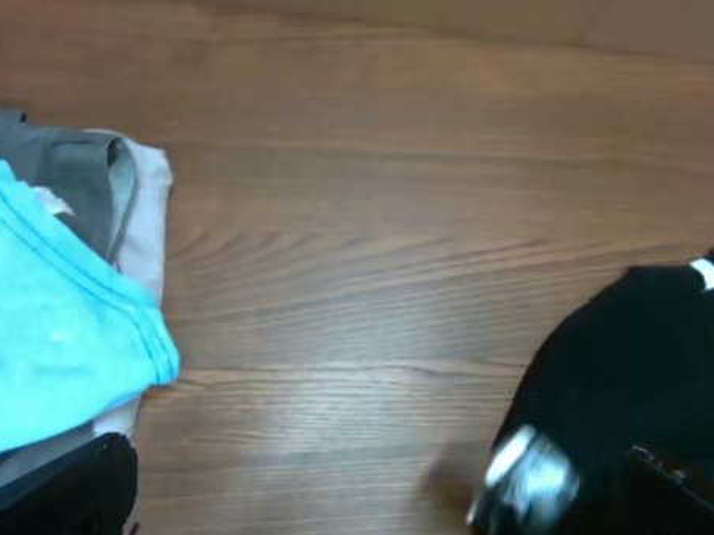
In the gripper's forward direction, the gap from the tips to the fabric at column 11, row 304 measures 7 inches.
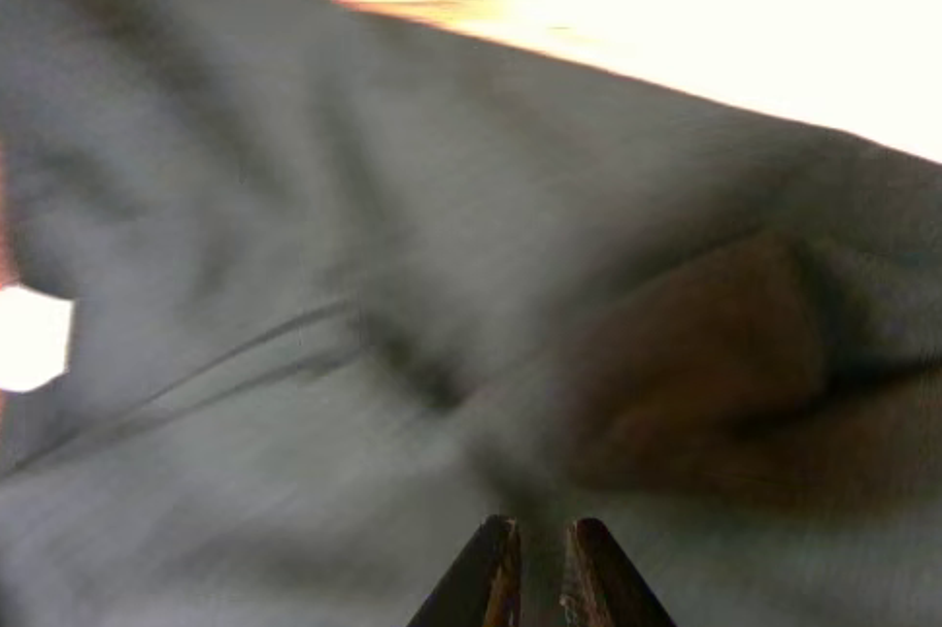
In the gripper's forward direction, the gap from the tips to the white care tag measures 5 inches.
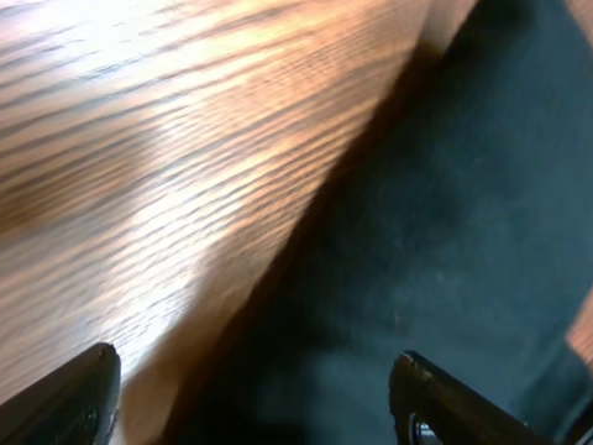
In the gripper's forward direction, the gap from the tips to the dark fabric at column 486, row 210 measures 2 inches.
